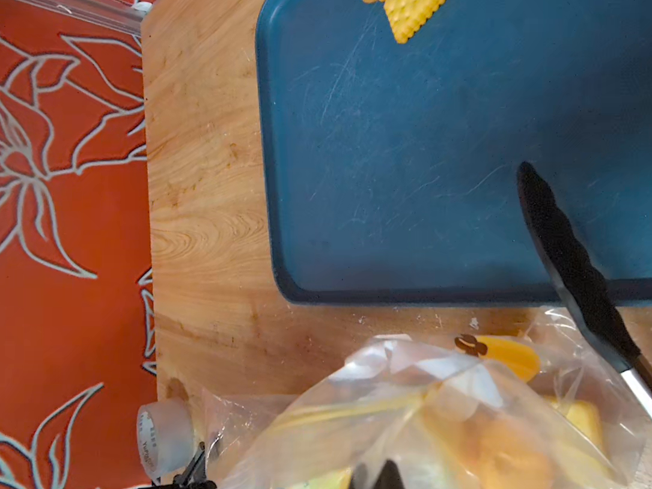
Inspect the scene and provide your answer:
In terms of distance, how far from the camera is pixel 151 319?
73.9 cm

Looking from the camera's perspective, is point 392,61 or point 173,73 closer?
point 392,61

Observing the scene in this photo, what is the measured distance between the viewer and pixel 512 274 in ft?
0.73

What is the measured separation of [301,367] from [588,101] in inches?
12.14

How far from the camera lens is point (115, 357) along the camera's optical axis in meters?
0.70

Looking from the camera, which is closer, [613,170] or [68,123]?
[613,170]

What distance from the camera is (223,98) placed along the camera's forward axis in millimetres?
496

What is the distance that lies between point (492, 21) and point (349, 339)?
9.29 inches

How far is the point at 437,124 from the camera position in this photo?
0.850 ft

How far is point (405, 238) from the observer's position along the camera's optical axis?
283mm

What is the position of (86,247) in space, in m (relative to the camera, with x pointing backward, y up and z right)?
(-0.693, -0.006, -0.371)

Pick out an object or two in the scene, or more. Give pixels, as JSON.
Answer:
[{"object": "cookies", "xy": [506, 459]}]

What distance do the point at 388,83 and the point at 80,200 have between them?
1.925 feet

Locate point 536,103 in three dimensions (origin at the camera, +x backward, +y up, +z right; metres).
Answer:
(-0.208, 0.072, 0.115)

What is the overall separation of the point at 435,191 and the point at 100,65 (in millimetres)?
675

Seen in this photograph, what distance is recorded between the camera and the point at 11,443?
0.62 m

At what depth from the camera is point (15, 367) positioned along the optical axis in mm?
634

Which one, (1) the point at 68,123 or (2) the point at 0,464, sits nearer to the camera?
(2) the point at 0,464
